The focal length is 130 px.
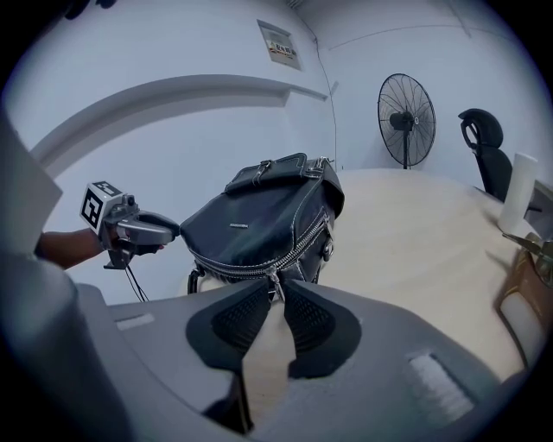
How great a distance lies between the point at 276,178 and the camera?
0.226 m

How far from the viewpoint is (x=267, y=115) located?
915 millimetres

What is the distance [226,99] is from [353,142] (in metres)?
1.276

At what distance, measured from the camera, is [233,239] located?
17.7 centimetres

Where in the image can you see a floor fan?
(406, 111)

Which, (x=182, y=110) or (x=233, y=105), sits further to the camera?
(x=233, y=105)

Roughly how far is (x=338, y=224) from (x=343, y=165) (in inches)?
56.28

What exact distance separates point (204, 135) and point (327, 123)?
1334mm

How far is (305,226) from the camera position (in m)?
0.148

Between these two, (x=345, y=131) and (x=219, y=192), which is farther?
(x=345, y=131)

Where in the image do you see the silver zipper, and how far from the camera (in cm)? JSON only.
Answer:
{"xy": [299, 245], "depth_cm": 13.9}

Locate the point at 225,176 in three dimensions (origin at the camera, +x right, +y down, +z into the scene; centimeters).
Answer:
(-33.9, -26.1, 81.2)

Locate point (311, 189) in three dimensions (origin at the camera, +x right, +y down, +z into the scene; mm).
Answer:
(49, -37, 177)

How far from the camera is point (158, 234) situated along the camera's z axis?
0.586 ft

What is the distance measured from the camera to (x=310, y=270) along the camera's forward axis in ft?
0.499

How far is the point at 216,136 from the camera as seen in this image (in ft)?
2.337

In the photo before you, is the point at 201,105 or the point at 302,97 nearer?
the point at 201,105

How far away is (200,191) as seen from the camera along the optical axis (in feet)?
2.382

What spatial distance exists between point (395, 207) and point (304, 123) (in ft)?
4.095
